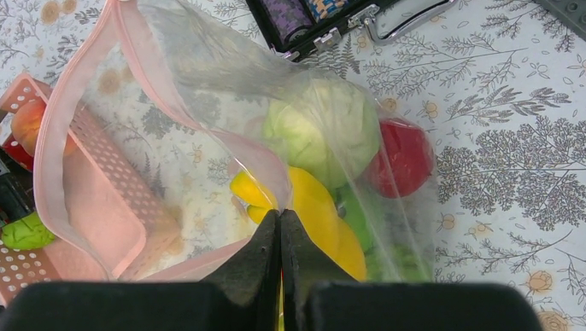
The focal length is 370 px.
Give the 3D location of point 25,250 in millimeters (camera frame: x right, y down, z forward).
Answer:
(-369, 117, 493)

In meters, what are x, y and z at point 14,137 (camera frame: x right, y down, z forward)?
(-0.365, -0.036, 0.470)

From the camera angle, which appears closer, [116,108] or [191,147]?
[191,147]

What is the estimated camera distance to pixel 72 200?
51.5 cm

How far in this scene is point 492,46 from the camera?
1.242 feet

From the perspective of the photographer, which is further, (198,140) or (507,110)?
(198,140)

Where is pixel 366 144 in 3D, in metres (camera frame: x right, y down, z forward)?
(0.060, -0.017, 0.306)

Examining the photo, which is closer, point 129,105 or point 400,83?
point 400,83

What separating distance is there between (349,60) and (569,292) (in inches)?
12.25

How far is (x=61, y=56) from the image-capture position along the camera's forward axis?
1.836 feet

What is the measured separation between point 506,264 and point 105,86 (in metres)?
0.545

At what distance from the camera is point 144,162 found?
489mm

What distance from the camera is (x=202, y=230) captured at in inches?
17.79

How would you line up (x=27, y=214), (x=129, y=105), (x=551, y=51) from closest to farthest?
(x=551, y=51) → (x=27, y=214) → (x=129, y=105)

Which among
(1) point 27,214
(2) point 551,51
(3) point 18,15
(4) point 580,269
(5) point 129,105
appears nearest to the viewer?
(4) point 580,269

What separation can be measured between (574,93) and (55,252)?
2.146 ft

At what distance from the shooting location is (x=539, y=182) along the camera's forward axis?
35.2cm

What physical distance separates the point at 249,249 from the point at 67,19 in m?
0.627

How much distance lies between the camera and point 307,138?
279mm

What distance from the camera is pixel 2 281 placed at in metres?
0.441

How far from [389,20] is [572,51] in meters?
0.177

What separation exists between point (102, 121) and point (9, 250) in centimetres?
21.2

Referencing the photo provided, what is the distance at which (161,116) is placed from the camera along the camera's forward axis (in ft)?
1.612
